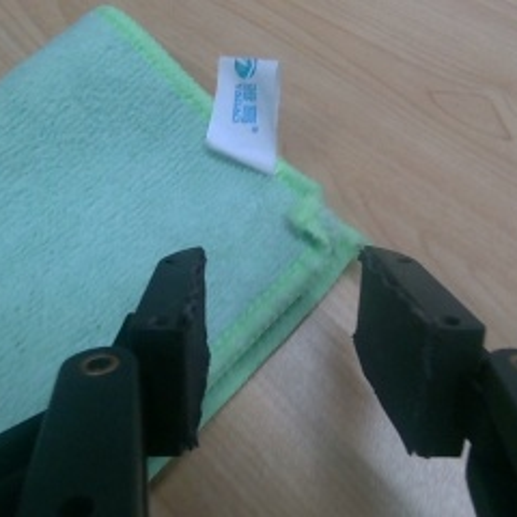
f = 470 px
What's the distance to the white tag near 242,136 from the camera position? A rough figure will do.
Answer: 14 cm
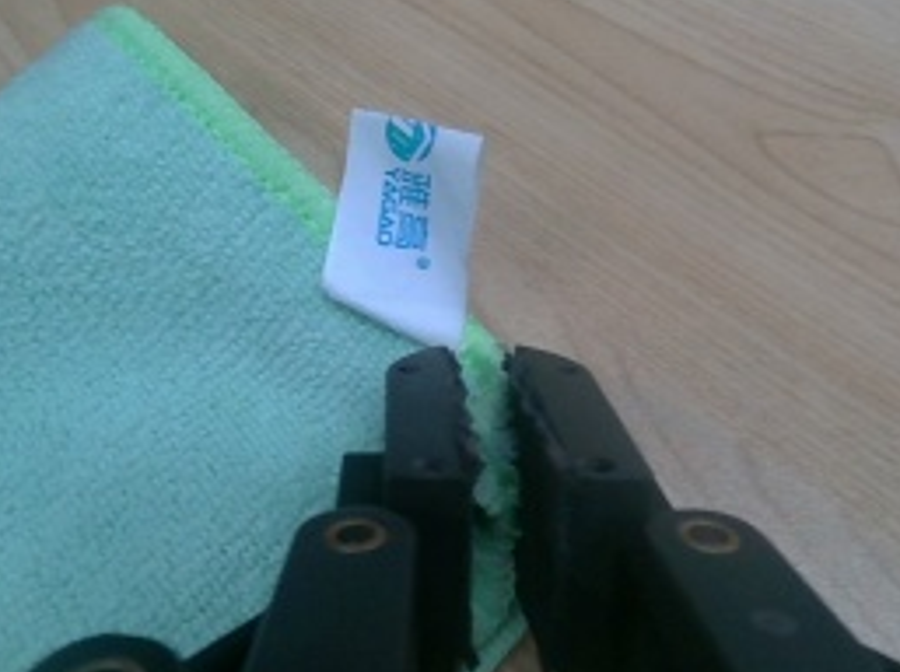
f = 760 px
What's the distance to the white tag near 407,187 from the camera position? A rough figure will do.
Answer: 12 cm
